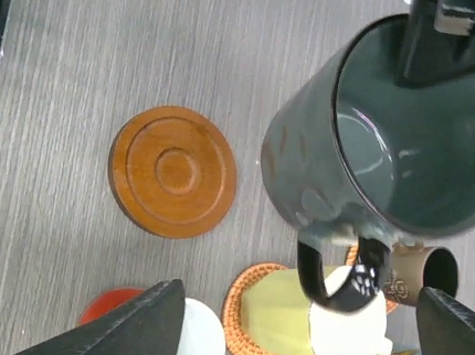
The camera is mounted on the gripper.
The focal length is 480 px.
Prompt: Is the statement 'the dark green cup is to the right of the gripper, as the camera sees it' true or false?
[1] true
[2] false
Response: 1

Prompt: To bring the dark green cup within the gripper's grasp, should the gripper travel toward the camera image's right side?
[1] yes
[2] no
Response: 1

